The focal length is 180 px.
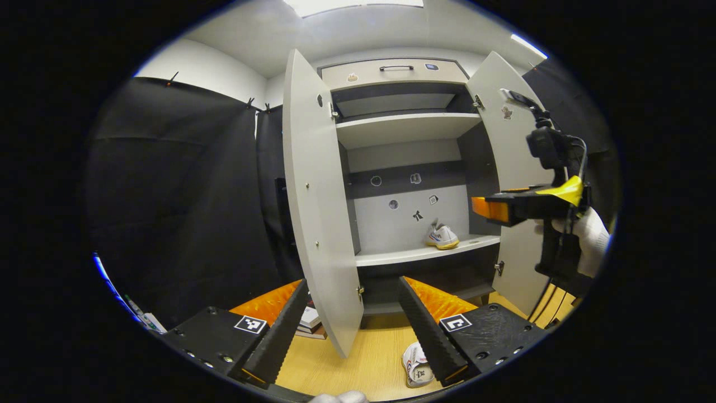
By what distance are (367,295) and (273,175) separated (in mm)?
777

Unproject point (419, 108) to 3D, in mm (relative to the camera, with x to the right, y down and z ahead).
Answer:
(274, -471, 637)

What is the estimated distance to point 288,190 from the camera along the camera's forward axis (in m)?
0.221

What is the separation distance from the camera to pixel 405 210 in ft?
2.054

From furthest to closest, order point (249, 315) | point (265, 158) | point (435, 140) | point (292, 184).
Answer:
point (265, 158), point (435, 140), point (292, 184), point (249, 315)

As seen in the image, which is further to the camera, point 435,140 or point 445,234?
point 435,140

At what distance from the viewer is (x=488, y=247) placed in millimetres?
473

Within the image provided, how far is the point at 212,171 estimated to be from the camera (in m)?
0.627

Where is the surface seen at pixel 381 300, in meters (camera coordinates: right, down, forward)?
(0.082, 0.364, 0.514)

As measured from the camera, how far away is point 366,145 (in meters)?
0.648

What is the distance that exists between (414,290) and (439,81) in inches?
25.99

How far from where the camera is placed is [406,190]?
25.11 inches

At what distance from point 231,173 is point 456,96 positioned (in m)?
1.091

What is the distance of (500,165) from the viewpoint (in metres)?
0.372

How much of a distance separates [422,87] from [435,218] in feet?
1.782

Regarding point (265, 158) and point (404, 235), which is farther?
point (265, 158)

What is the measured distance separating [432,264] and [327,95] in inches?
31.64

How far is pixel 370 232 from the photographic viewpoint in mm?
645

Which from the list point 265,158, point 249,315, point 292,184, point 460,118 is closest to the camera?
point 249,315

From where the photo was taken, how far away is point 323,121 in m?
0.364

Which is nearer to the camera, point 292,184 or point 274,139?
point 292,184

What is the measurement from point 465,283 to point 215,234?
1.050 meters

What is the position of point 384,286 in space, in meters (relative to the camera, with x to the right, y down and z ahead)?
(0.104, 0.351, 0.610)
